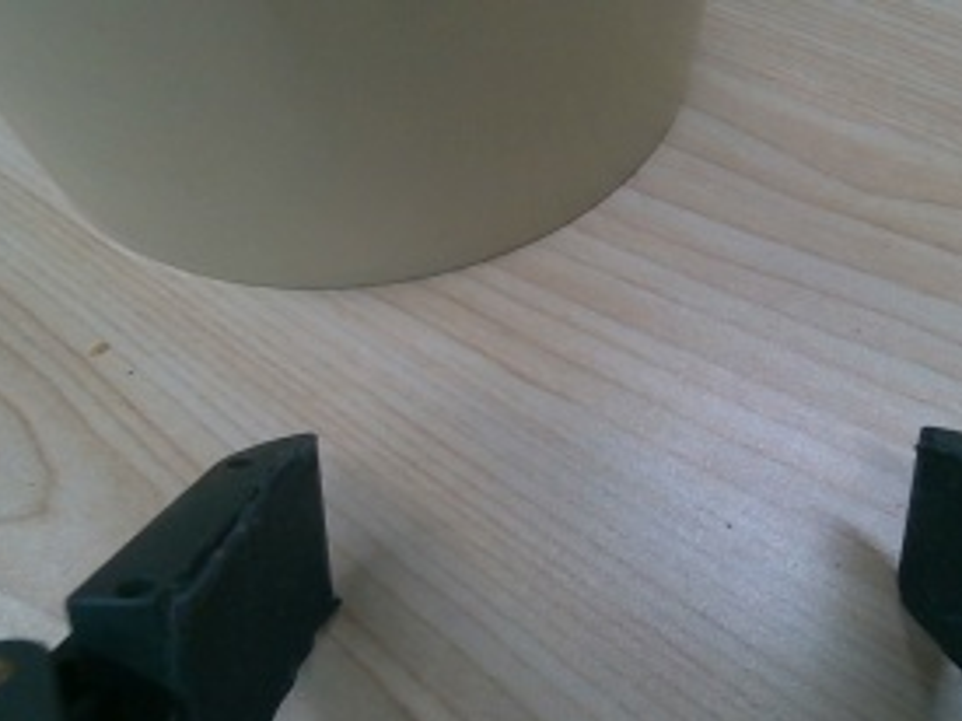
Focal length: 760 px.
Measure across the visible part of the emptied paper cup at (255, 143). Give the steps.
True size ≈ 10.6 cm
Endpoints: (26, 143), (659, 143)
Apparent size = 659 − 26 = 633 px
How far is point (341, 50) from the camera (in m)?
0.090
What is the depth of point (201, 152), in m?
0.103
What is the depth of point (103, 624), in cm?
5.6
